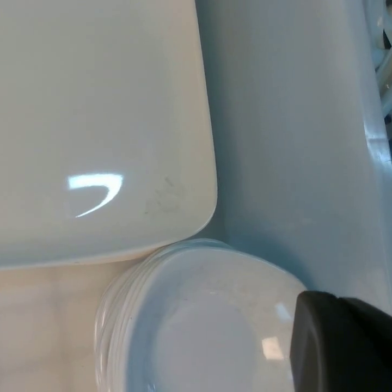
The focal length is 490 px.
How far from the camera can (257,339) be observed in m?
0.318

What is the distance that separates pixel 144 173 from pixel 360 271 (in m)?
0.144

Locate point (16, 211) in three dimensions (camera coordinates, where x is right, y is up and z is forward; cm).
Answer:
(-11.2, -0.9, 29.8)

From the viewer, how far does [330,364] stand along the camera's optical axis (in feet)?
0.293

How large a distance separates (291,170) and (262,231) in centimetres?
5.4

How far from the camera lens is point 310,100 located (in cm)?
31.4

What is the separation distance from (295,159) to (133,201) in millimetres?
109

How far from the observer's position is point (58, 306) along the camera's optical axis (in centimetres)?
33.1

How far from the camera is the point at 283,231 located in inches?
13.47

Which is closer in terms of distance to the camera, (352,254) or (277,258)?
(352,254)

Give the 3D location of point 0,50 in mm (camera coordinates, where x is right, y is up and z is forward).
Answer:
(-125, 93, 307)

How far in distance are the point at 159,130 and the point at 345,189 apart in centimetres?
12.5

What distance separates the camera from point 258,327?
317 mm

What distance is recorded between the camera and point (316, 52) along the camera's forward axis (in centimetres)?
30.7

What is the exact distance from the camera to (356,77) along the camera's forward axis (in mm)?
289

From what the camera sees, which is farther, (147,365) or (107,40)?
(107,40)
